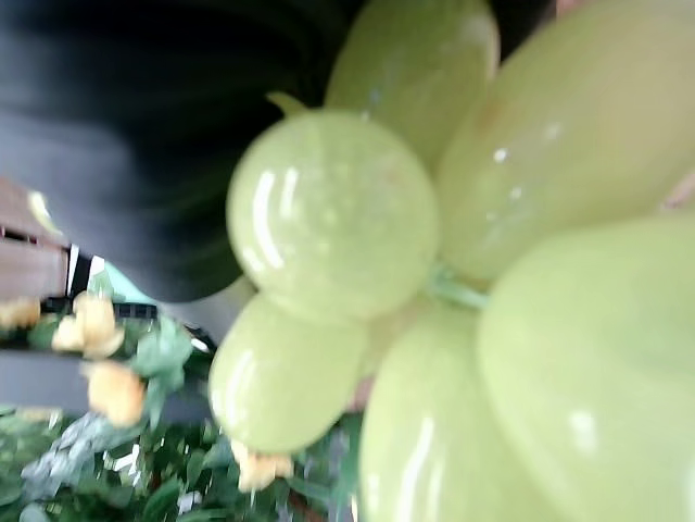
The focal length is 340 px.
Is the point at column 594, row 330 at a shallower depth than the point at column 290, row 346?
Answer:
Yep
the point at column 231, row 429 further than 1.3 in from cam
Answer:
Yep
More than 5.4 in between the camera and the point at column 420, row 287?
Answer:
Nope
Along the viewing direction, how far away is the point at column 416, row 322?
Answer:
~2.4 in
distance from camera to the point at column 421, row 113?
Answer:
~2.4 in
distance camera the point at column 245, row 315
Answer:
~2.7 in
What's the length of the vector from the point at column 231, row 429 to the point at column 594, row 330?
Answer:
~2.5 in
